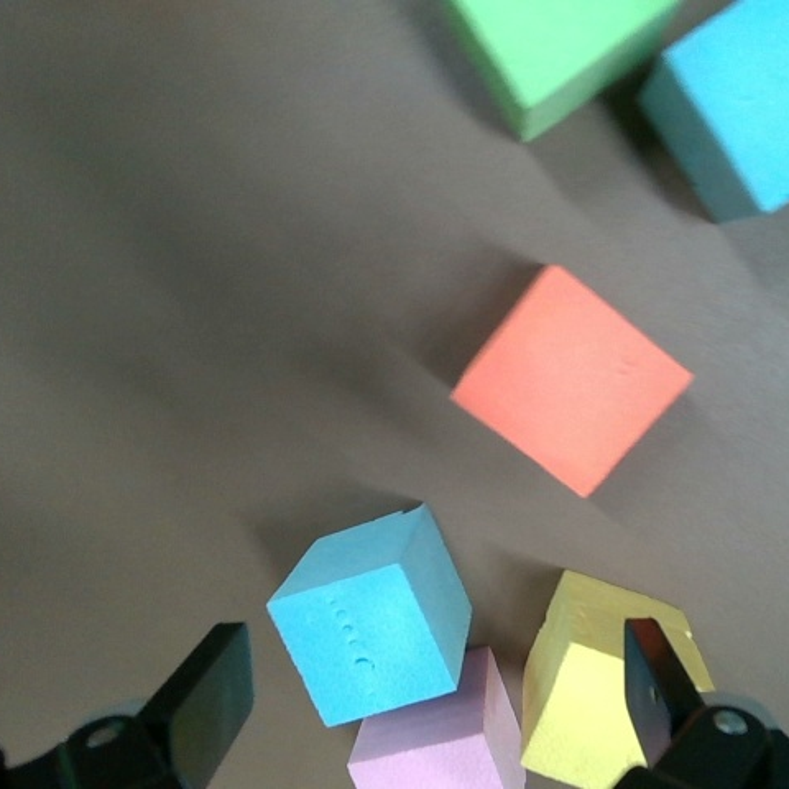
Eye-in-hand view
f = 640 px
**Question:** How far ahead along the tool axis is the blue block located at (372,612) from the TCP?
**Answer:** 0.074 m

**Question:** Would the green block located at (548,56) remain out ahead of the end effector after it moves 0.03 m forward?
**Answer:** yes

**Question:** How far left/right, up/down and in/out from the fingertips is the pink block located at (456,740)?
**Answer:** right by 0.002 m, down by 0.084 m, forward by 0.074 m

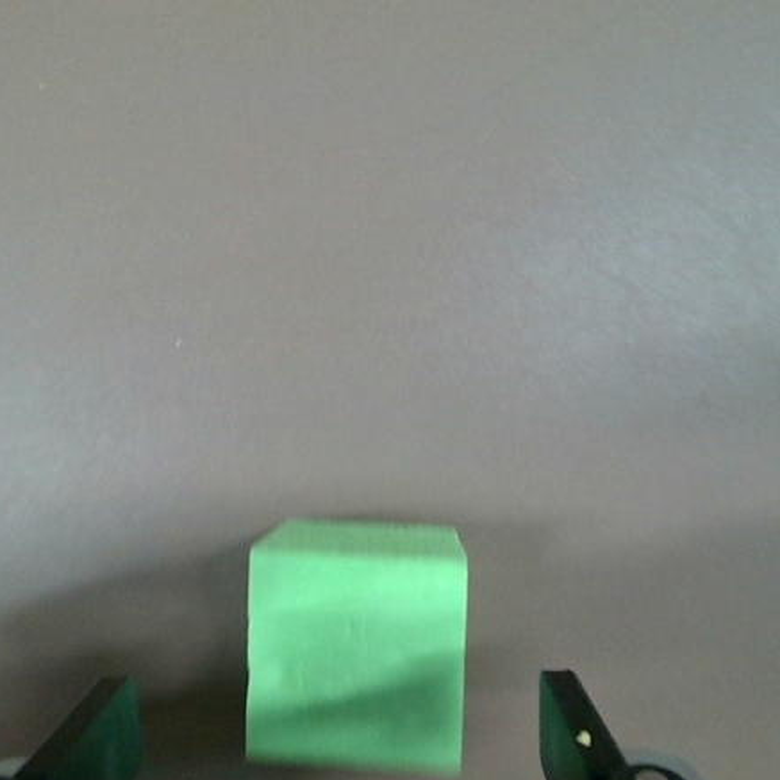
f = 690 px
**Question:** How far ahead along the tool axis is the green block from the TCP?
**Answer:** 0.029 m

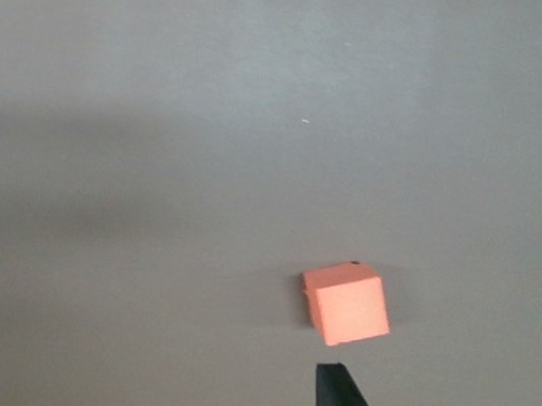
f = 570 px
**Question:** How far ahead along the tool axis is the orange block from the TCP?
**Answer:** 0.365 m

